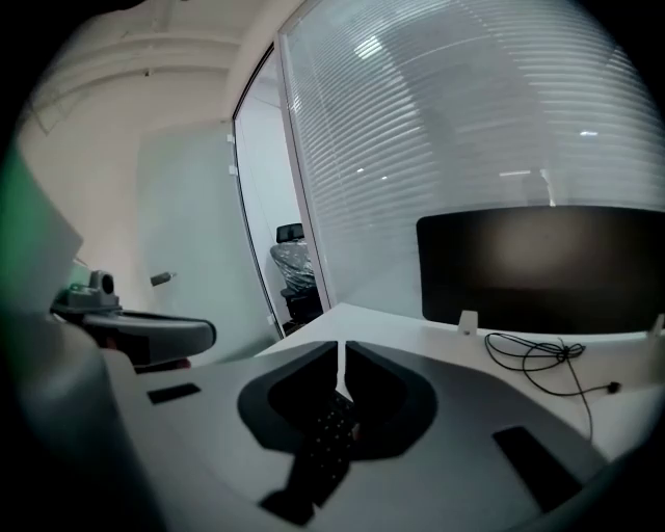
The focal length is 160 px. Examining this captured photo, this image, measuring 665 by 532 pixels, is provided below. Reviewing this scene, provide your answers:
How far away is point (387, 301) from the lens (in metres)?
0.452

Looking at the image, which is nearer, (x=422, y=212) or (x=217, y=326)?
(x=422, y=212)

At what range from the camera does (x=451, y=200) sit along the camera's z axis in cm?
26.8

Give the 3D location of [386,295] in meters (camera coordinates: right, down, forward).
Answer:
(0.147, 0.088, 0.450)

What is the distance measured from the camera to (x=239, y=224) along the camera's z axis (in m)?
1.201

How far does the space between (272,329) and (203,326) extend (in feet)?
5.081

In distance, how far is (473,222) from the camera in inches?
8.66

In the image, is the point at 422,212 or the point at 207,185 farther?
the point at 207,185

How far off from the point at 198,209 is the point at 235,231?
0.353 meters

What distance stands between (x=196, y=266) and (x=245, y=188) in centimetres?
84.8

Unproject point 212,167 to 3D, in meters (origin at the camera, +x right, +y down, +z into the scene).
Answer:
(-1.054, -0.836, 0.995)

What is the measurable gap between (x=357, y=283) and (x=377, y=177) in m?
0.329

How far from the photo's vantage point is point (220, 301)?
1125 mm

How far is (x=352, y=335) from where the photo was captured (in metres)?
0.381

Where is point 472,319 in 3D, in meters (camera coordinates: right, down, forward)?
(0.281, 0.111, 0.255)

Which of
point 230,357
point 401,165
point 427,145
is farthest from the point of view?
point 230,357

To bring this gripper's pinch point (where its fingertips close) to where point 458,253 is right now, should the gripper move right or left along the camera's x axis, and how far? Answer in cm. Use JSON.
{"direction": "right", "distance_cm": 23.8}

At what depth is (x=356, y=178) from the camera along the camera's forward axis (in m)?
0.414

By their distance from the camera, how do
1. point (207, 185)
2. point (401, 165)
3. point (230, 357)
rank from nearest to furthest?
point (401, 165) → point (207, 185) → point (230, 357)

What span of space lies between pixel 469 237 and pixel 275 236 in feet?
5.682

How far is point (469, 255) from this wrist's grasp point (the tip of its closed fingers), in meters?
0.295

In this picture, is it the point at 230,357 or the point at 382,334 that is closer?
the point at 382,334

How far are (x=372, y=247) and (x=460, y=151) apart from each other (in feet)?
1.046

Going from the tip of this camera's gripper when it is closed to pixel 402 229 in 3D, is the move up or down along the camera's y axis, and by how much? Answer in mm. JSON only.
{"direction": "up", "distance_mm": 144}

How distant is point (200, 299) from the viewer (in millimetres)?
1011

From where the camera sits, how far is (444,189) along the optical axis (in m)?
0.272

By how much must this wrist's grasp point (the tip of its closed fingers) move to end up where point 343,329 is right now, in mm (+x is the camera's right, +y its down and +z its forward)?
(26, 123, 305)
